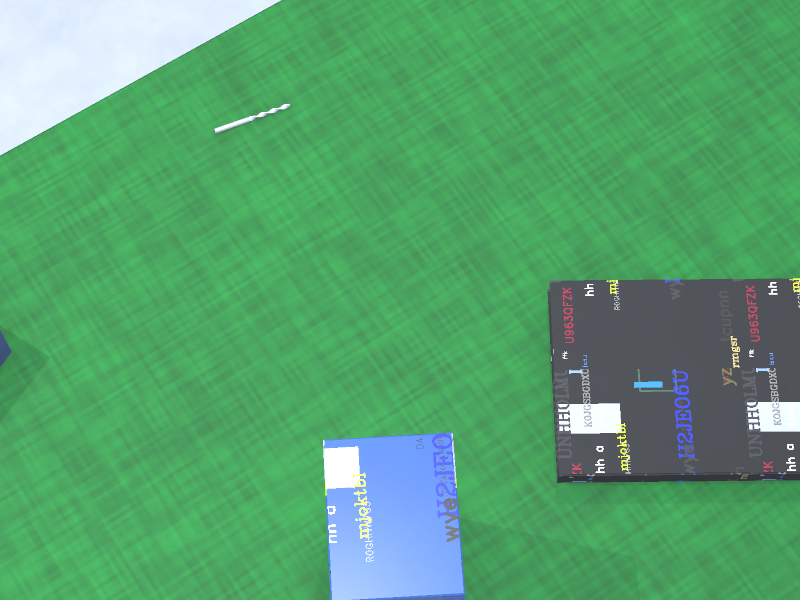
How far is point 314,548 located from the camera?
1058 mm

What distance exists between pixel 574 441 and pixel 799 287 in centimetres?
18.0

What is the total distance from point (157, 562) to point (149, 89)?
12.86 inches

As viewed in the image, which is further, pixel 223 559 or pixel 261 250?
pixel 261 250

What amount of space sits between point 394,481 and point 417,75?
1.214ft

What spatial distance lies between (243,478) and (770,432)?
325mm

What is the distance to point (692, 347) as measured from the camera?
3.593 ft

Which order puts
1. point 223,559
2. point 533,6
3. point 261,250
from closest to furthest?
point 223,559 → point 261,250 → point 533,6

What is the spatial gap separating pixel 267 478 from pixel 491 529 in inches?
5.54

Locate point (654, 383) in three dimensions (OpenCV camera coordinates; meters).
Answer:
(0.158, 0.052, 1.086)

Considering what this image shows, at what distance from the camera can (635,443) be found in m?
1.070

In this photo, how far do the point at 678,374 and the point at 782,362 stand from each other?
66mm

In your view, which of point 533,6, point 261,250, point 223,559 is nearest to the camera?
point 223,559

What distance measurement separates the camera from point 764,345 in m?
1.096

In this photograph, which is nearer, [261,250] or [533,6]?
[261,250]

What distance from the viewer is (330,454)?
0.916 metres

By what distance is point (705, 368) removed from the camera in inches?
42.91

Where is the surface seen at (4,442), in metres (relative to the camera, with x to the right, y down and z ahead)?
(-0.245, 0.088, 1.082)

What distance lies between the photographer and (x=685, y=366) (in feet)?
3.577

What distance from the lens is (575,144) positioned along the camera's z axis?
116.7cm

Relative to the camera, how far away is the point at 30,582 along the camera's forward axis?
3.439ft

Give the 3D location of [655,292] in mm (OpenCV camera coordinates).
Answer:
(162, -5, 1110)
